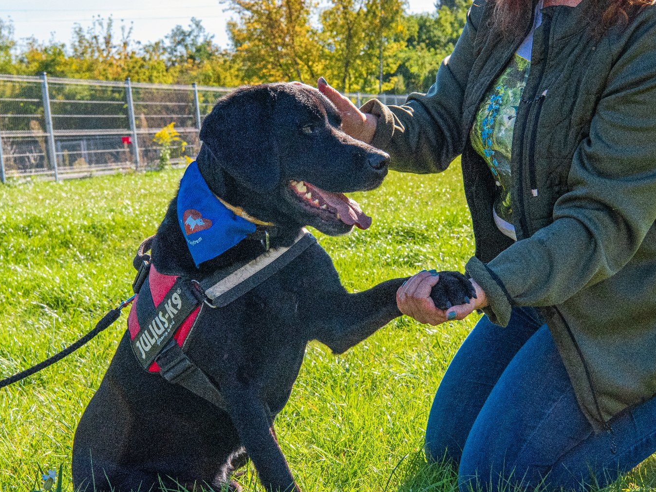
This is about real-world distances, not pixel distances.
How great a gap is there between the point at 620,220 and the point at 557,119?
373 millimetres

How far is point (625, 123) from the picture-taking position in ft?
6.31

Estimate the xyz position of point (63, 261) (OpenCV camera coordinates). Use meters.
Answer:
(-2.11, 0.12, 5.56)

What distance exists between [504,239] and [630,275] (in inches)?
20.4

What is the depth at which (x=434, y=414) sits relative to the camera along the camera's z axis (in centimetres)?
255

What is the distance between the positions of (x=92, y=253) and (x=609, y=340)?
4.63m

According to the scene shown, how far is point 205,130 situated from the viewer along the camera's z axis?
207 cm

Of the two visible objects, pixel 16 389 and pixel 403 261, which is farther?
pixel 403 261

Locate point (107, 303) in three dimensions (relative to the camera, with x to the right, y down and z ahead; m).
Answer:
(-1.33, 0.35, 4.20)

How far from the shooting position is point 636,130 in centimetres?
192

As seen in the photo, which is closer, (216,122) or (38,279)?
(216,122)

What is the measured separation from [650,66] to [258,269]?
49.3 inches

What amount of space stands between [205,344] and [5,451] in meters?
1.16

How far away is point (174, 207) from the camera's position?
2148mm

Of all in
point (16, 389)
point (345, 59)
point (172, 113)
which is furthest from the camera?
point (345, 59)

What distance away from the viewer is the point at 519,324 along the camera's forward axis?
2652mm

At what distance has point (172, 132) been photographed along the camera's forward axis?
625 inches

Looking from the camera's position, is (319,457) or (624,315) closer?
(624,315)

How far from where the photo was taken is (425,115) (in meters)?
2.65

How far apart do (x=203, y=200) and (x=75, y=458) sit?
0.94m

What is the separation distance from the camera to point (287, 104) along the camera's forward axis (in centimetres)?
223

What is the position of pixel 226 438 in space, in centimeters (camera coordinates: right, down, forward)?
(-33, 62, 223)

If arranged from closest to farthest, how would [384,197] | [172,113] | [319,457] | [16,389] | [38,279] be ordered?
[319,457]
[16,389]
[38,279]
[384,197]
[172,113]
